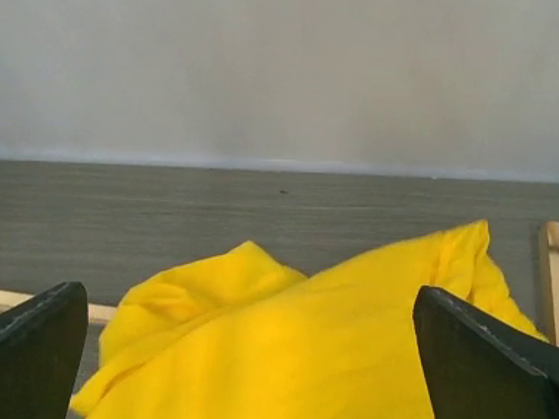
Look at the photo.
### Please report the distance between the lens and the spot at pixel column 83, row 305.
A: 0.315 meters B: 0.148 meters
B

### is the spot at pixel column 264, row 251 further away than 0.3 meters from cam
A: Yes B: No
A

### What's the distance from my viewpoint to the spot at pixel column 282, row 210?
A: 0.300 meters B: 0.568 meters
B

